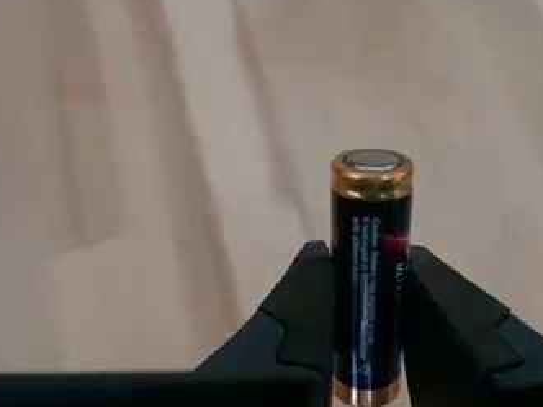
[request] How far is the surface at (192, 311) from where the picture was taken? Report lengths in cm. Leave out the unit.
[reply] 28.0
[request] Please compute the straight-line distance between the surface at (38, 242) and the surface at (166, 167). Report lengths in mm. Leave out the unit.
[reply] 77
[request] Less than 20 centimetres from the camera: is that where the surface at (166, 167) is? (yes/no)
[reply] No.
